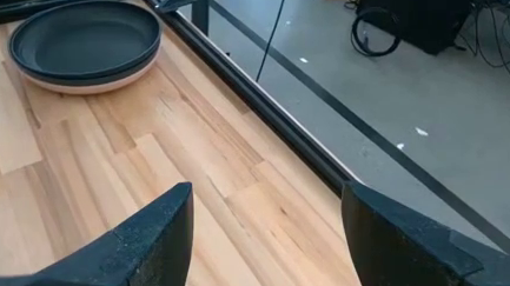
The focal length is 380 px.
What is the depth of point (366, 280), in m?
0.091
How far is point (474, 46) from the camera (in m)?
2.434
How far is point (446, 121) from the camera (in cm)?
191.5
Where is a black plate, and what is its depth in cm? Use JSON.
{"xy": [86, 37], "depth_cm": 56.2}
